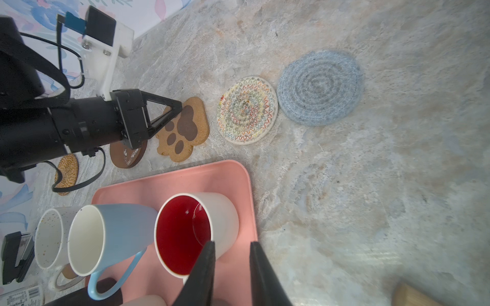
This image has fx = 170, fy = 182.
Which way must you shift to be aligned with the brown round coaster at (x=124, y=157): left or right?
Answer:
To grasp the brown round coaster at (x=124, y=157), the jaws have to slide left.
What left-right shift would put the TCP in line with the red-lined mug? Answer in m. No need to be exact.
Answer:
In the left-right direction, the red-lined mug is displaced from the claw by 0.06 m to the left.
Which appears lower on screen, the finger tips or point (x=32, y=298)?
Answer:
In the picture, point (x=32, y=298) appears lower than the finger tips.
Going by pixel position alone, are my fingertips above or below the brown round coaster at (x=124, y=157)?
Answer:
The fingertips appear below the brown round coaster at (x=124, y=157) in the photo.
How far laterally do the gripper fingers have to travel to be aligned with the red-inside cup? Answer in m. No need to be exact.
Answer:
The off-center distance of the red-inside cup from the gripper centerline is 0.07 m to the left.
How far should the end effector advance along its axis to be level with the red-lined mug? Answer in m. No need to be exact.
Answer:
The along-axis distance from the fingertips to the red-lined mug works out to 0.14 m.
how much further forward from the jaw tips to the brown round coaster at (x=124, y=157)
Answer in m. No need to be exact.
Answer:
Only counting the approach direction, the brown round coaster at (x=124, y=157) is forward of the fingertip plane by 0.27 m.
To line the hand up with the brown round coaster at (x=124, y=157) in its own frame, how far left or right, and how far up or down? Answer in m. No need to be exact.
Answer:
The in-plane displacement from the gripper axis to the brown round coaster at (x=124, y=157) amounts to 0.24 m to the left and 0.09 m down.
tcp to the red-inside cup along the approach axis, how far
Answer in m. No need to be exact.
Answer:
The approach depth from the fingertips to the red-inside cup is about 0.09 m.
